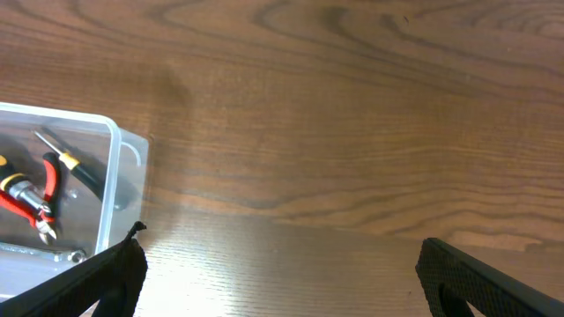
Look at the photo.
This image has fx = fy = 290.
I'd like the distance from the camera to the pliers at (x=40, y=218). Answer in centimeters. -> 33.5 centimetres
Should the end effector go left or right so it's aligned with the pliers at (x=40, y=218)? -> left
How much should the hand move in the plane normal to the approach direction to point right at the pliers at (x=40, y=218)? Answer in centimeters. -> 28.5 centimetres left, 13.4 centimetres down
